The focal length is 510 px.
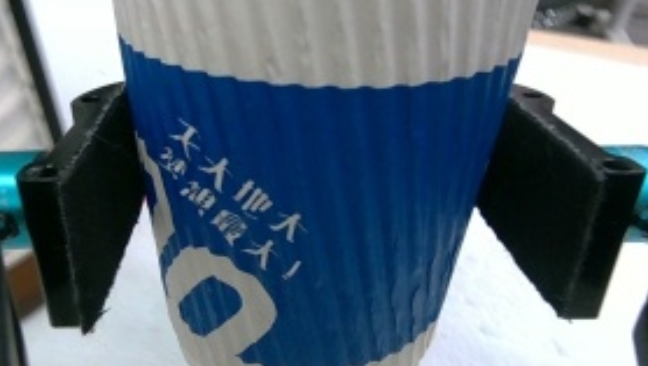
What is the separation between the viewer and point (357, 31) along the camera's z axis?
2.36 inches

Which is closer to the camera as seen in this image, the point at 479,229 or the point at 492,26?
the point at 492,26

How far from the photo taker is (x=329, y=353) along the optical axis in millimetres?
92

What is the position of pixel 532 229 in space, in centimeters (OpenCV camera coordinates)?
(3.6, 0.8, 9.5)

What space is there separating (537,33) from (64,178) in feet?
1.208

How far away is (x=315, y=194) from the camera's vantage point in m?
0.072

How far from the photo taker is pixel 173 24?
6.4 cm

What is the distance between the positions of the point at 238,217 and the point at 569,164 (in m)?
0.052

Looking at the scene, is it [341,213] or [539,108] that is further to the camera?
[539,108]

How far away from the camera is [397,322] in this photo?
94 millimetres

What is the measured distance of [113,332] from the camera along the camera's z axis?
0.173 meters

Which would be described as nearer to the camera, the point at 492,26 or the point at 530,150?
the point at 492,26

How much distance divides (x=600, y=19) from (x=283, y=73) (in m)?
1.874

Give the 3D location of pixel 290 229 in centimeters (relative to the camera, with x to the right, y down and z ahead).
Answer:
(-0.5, 0.7, 7.5)

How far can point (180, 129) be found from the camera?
0.072 meters

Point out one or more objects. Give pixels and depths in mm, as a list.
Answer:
- cup (320,131): 67 mm

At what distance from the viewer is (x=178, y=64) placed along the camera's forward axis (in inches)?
2.61
